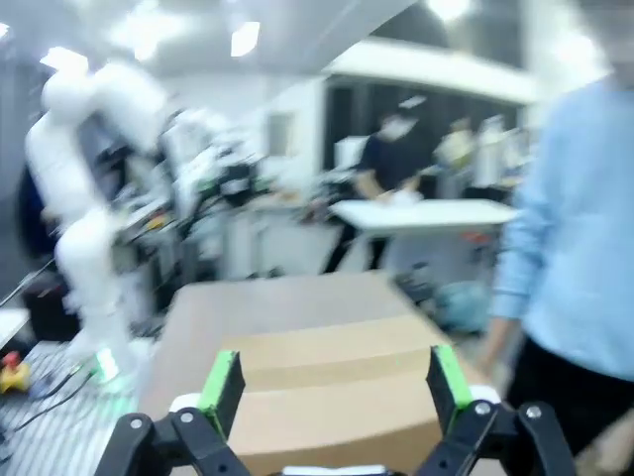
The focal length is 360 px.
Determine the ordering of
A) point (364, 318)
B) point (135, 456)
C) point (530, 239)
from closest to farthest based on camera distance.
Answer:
point (135, 456) → point (530, 239) → point (364, 318)

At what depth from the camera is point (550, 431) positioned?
0.075 metres

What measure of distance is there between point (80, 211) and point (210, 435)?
2.525ft

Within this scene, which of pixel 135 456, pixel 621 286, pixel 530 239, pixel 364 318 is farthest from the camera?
pixel 364 318

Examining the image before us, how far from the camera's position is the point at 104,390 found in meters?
0.765

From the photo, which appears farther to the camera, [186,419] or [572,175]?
[572,175]

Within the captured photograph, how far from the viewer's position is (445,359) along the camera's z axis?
0.124 meters

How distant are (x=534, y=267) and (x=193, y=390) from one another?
65.9 centimetres

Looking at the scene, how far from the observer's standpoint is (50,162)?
611 mm

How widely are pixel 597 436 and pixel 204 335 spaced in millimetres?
850

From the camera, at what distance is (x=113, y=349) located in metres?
0.806

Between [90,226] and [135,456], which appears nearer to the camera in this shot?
[135,456]

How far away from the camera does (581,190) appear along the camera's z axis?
1.478 ft

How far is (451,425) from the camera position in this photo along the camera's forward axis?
0.332ft

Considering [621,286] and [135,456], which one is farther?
[621,286]

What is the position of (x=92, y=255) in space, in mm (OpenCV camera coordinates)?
(-475, 12, 689)

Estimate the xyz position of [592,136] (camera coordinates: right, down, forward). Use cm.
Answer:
(42.9, -17.2, 41.2)

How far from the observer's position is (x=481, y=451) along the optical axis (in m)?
0.086

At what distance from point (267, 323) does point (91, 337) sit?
462 mm

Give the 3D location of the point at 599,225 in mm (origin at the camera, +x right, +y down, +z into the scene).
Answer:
(433, -36, 420)

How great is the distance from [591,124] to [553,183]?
5.24 inches

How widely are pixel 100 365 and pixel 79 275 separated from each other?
0.256m

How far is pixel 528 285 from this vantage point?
59.4cm
